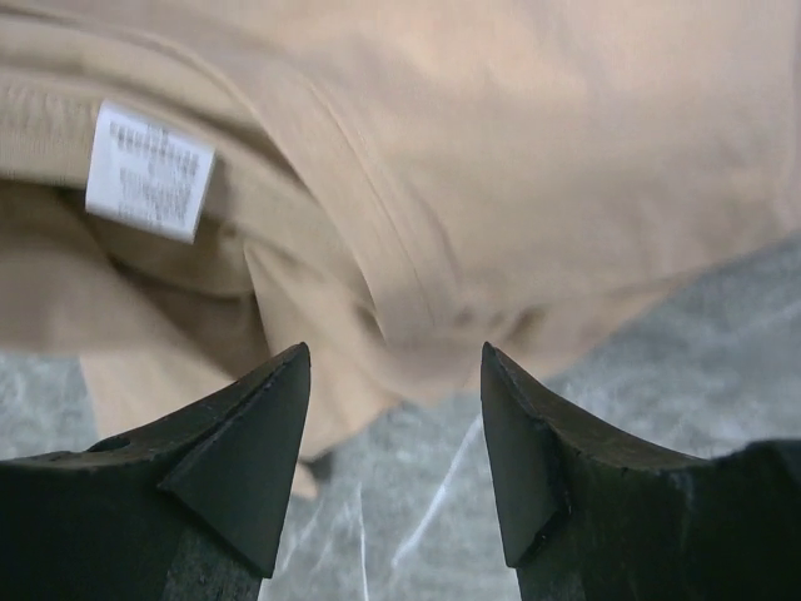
Question: how far is the white tag at (x=148, y=169) off the gripper centerline, left or right? No need to be exact. Reply in plain English.
Answer: From here, 3 inches to the left.

Question: how far the cloth at (x=446, y=178) from gripper fingers
No need to be exact. Reply in plain English.
Answer: Something like 2 inches.

